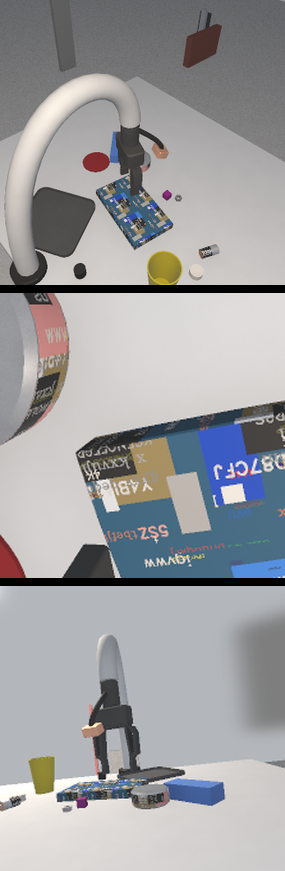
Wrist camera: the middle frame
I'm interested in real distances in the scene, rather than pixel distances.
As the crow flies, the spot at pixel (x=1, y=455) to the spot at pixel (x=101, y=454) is 8 cm.
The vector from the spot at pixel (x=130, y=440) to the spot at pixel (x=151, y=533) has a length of 4 cm.
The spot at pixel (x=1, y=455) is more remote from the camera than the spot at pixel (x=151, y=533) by 4 cm.
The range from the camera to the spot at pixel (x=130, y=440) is 16 cm.
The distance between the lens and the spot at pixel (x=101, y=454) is 16 cm.
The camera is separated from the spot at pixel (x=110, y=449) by 16 cm.
